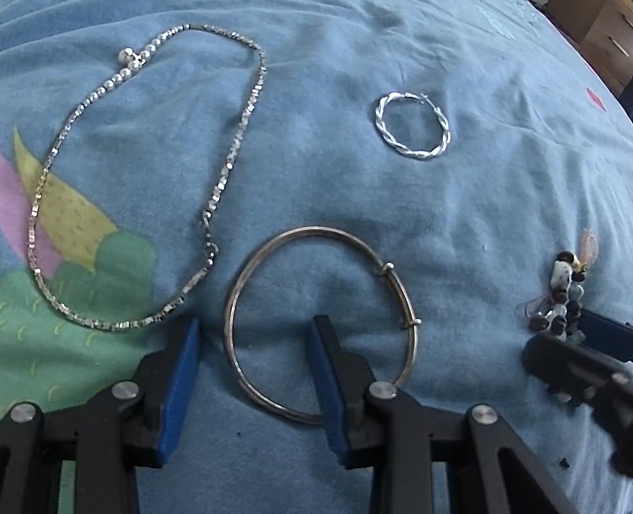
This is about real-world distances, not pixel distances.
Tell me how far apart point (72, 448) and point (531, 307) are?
0.175m

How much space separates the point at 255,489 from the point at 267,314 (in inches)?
2.22

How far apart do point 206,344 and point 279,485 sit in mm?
50

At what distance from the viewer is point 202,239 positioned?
11.2 cm

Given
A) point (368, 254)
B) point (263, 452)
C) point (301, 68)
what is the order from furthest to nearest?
point (301, 68) → point (368, 254) → point (263, 452)

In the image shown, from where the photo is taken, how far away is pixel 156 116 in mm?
122

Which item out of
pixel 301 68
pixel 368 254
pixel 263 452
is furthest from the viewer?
pixel 301 68

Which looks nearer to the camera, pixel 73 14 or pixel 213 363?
pixel 213 363

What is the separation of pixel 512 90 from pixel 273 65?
190 mm

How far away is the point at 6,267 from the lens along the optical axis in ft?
0.279

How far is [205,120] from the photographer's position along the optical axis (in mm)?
128

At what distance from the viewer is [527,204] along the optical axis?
162 millimetres

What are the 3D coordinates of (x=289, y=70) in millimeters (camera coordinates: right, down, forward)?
(-10, -90, 153)

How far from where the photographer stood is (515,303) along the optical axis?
137mm

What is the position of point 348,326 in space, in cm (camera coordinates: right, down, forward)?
(1.1, 2.4, 11.8)

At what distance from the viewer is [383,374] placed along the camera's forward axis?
114mm

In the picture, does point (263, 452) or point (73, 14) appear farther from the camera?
point (73, 14)

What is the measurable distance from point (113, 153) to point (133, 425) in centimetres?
9.8

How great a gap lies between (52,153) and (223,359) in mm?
103

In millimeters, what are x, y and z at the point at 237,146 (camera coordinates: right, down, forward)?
(-30, -43, 128)

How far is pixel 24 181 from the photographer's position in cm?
9.6

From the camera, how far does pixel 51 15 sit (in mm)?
129

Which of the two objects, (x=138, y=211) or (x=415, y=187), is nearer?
(x=138, y=211)
